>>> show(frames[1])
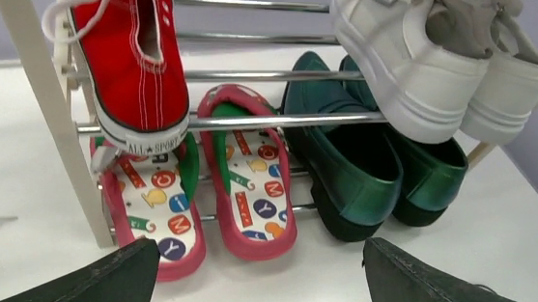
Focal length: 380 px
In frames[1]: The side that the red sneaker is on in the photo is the left.
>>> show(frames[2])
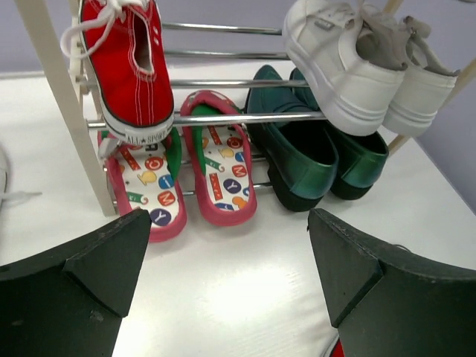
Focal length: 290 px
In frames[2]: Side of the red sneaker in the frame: left.
